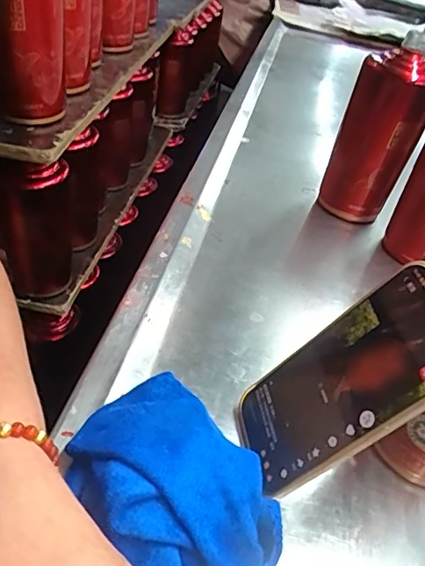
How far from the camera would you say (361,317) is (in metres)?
0.306

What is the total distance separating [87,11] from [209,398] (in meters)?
0.461

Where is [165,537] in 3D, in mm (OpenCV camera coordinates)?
(-23, 126, 248)

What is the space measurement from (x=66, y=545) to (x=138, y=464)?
0.310 feet

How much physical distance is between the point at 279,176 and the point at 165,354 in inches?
14.06

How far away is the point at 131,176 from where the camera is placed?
86.3 centimetres

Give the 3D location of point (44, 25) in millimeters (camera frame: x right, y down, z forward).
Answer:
(-159, -244, 466)

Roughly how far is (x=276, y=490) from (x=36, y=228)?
379 mm

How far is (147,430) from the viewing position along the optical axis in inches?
11.50

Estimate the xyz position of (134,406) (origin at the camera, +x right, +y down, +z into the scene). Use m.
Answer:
(-0.050, 0.079, 0.319)

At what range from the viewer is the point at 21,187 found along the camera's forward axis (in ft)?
1.725

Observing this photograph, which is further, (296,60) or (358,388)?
(296,60)

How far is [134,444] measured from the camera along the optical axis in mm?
278

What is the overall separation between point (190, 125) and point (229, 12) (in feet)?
1.347

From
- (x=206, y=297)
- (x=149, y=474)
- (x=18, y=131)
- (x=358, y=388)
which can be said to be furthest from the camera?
(x=18, y=131)

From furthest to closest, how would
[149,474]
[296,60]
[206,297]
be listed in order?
[296,60]
[206,297]
[149,474]

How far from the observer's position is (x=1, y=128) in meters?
0.504

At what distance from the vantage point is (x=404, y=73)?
0.485 metres

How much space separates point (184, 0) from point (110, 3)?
513mm

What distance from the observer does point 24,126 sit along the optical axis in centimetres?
51.7

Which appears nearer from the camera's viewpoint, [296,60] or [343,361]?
[343,361]

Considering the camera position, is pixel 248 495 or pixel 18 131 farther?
pixel 18 131

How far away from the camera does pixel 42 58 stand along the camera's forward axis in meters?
0.481
